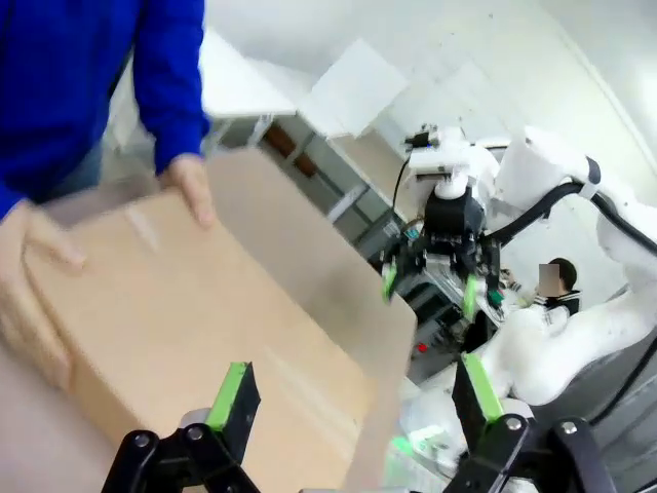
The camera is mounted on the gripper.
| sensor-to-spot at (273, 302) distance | 42.7 cm |
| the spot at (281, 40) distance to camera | 223.5 cm |
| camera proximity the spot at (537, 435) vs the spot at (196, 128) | the spot at (537, 435) |
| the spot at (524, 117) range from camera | 271.3 cm |
